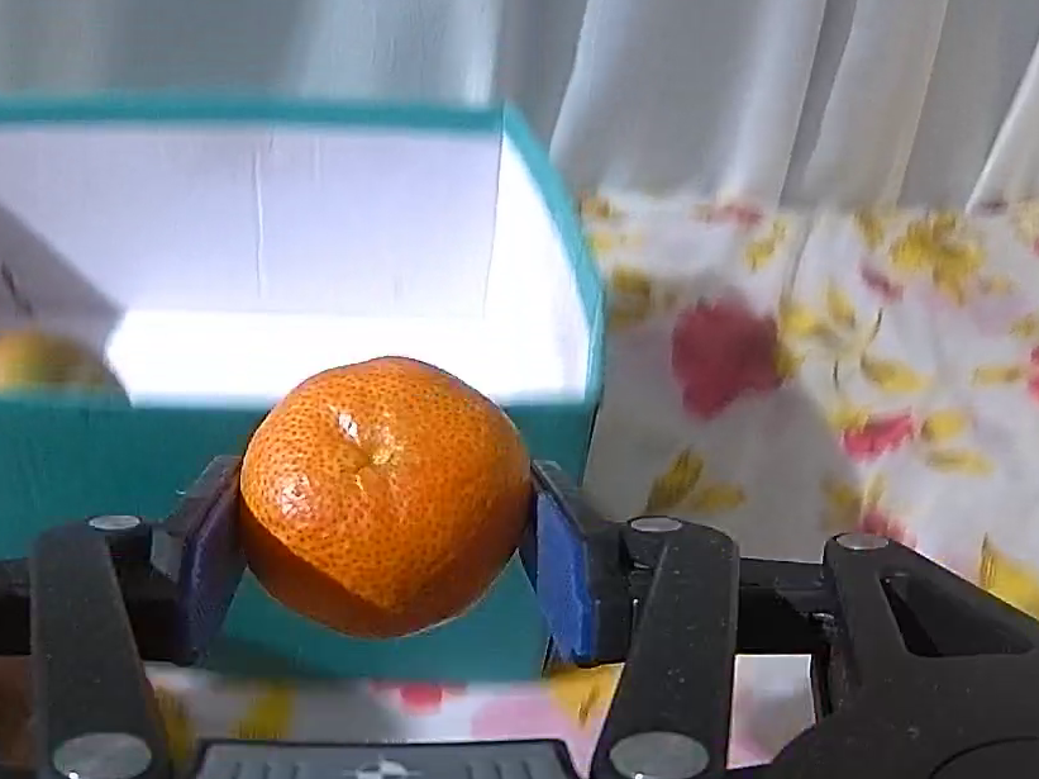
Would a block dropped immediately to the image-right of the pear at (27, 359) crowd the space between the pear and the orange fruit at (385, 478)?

Yes.

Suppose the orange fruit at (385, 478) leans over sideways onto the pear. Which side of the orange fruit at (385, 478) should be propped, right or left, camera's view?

Left.

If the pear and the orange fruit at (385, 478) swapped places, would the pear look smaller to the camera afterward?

No.

